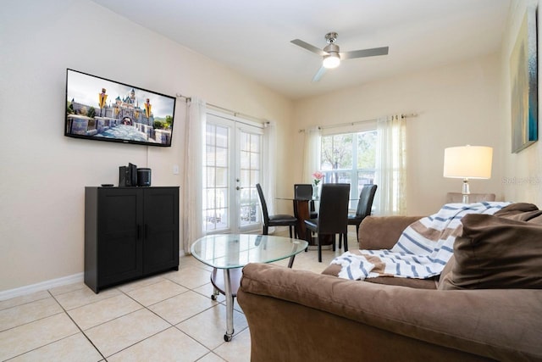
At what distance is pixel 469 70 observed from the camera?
3.59 metres

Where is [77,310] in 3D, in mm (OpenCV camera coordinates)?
(-1484, 993, 1889)

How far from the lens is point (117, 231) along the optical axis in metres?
2.31

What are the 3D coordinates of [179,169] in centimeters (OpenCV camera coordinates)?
(-122, -16, 330)

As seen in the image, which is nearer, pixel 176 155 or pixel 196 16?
pixel 196 16

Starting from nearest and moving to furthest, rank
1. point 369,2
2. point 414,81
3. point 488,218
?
point 488,218, point 369,2, point 414,81

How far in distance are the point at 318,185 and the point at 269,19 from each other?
2.84 meters

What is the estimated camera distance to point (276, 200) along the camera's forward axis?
5039 millimetres

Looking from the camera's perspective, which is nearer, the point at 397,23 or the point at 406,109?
the point at 397,23

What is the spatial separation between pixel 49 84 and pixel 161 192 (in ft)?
4.56

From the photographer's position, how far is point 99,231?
220 centimetres

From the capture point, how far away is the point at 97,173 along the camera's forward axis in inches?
101

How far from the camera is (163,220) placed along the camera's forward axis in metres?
2.68

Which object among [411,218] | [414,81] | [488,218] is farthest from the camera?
[414,81]

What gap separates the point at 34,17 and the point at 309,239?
391 cm

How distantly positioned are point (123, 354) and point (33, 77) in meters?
2.43

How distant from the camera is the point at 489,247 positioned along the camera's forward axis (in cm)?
68

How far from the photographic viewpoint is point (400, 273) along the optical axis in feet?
4.64

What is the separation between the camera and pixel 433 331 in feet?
1.97

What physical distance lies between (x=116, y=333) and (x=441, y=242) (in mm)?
2196

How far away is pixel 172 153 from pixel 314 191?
2.36m

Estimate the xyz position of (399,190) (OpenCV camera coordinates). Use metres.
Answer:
(2.09, 0.15, 4.00)

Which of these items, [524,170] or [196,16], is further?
[196,16]
